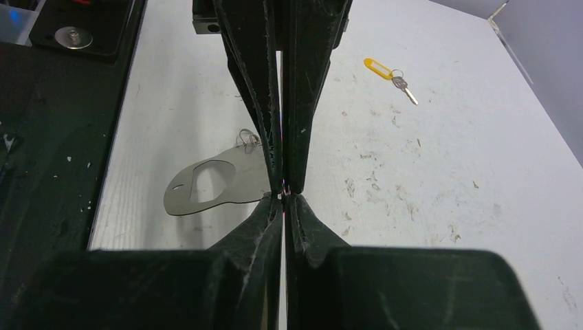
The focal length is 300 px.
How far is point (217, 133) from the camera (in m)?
0.29
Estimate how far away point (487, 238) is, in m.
0.35
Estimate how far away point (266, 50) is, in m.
0.10
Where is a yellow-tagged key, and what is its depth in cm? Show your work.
Location: (379, 69)
Endpoints: (364, 59), (392, 77)
Size in the image = √((392 - 364)² + (77 - 59)²) = 33 px
Physical size ≈ 4.9 cm
Depth = focal length × physical size / size in the image = 300 × 4.9 / 33 = 44.5 cm
